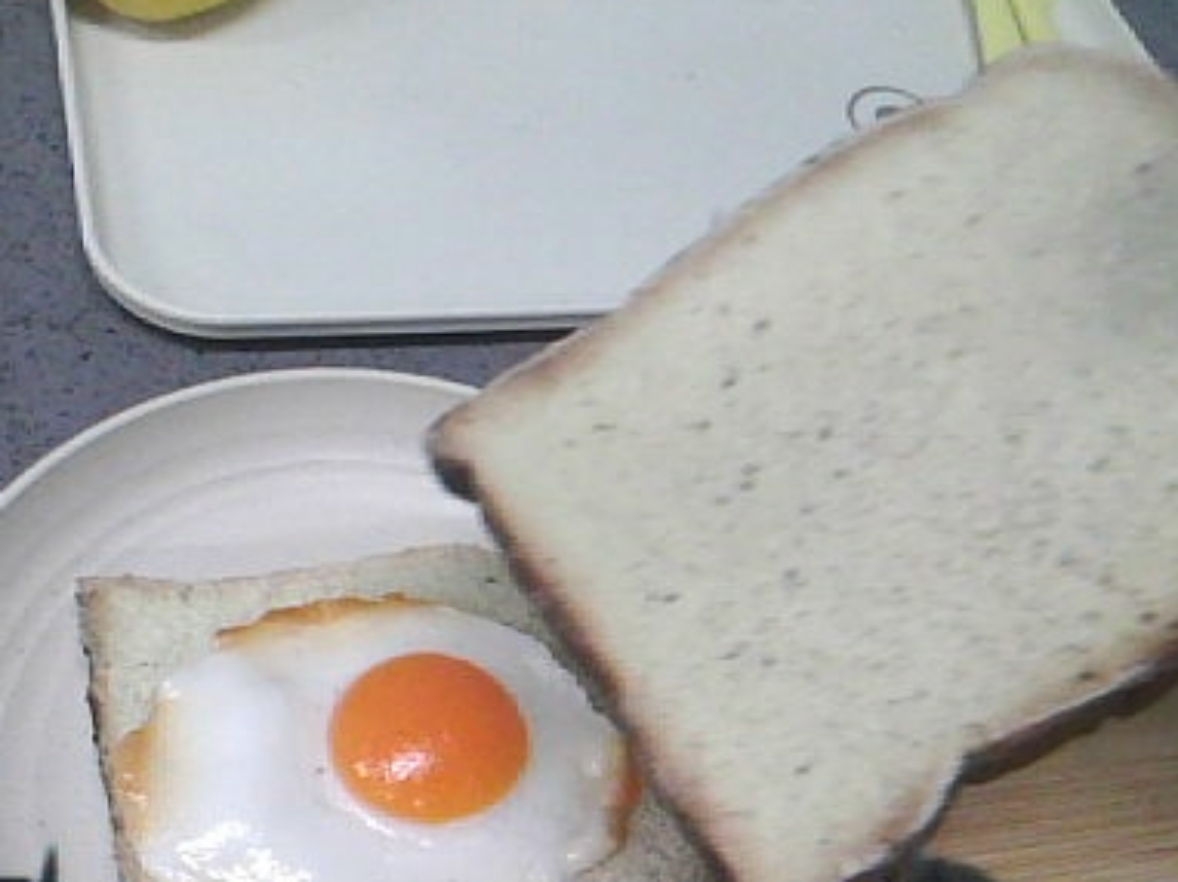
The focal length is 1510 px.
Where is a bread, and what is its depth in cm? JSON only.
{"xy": [905, 482], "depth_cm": 23.4}
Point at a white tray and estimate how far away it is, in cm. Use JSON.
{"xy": [424, 134], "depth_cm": 46.1}
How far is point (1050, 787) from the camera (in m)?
0.35
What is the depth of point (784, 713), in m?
0.22
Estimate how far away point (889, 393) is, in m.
0.24
